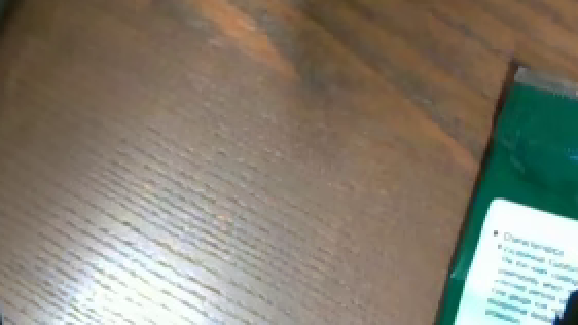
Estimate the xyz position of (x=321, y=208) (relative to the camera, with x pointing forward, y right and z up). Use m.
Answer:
(0.235, 0.011, -0.016)

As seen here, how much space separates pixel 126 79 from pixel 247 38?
0.045m

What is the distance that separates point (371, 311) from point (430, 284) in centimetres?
2.2

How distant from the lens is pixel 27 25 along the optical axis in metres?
0.232

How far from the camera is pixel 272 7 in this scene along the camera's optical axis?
23.0cm

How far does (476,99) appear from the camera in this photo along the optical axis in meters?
0.231

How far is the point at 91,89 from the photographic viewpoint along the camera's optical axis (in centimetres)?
23.4

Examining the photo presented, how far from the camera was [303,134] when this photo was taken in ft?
0.766

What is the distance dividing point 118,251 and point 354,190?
86mm

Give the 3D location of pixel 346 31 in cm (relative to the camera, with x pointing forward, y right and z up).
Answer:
(23.0, 2.0, 4.6)

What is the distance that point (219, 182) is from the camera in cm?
23.5

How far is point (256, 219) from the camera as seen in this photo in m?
0.236

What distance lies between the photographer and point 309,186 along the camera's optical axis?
235mm

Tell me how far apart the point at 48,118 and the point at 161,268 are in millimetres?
67

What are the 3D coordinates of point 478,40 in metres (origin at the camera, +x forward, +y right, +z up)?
(0.230, 0.065, 0.042)

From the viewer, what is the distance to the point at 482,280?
22.7 centimetres

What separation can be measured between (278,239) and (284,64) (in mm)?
61

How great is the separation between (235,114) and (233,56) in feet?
0.066
